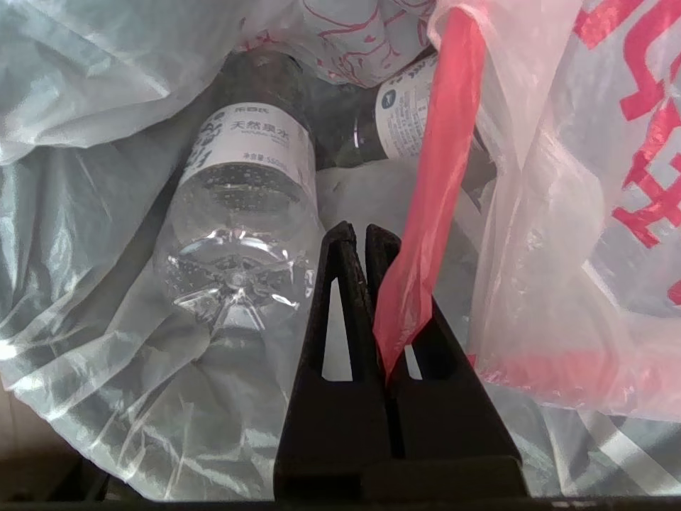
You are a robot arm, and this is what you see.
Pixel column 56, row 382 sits 13.3 centimeters from the camera.
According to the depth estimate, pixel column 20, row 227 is 12.9 centimeters from the camera.
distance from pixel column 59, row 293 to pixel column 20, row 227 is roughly 2.3 centimeters
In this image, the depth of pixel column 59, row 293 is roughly 13.8 centimeters.
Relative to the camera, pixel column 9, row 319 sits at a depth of 12.7 centimeters.
